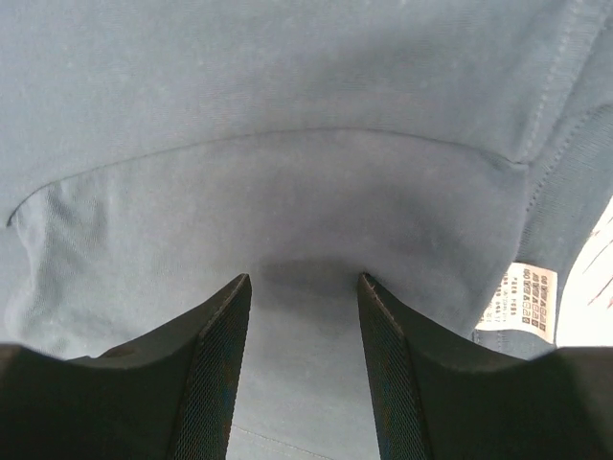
- distance from fingertips to the white label at (522, 306) (centimeters)?
- 8.3 cm
